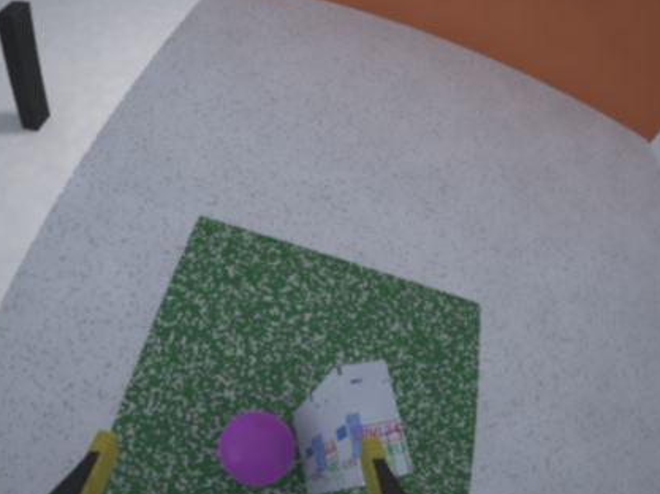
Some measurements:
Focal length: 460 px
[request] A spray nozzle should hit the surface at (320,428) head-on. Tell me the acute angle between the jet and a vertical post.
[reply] 90°
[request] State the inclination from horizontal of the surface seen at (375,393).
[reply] 0°
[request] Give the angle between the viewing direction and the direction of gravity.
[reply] 38°
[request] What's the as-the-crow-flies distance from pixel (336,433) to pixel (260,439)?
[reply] 4 cm
